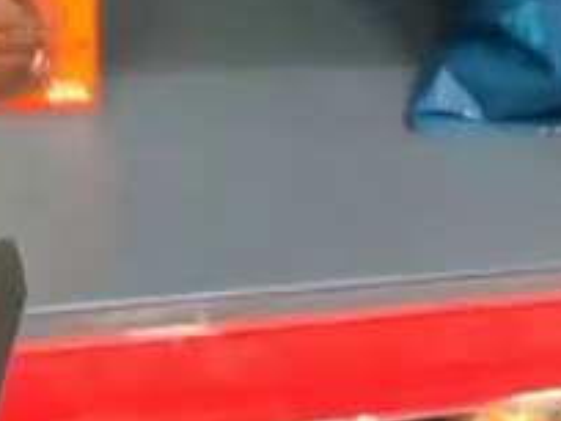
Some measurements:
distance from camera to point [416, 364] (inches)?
12.0
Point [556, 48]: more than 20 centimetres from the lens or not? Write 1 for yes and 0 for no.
1
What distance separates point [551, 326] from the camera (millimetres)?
317
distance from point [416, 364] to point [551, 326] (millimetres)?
53
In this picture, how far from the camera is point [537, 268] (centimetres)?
32.0
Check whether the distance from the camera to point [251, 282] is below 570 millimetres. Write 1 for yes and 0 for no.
1
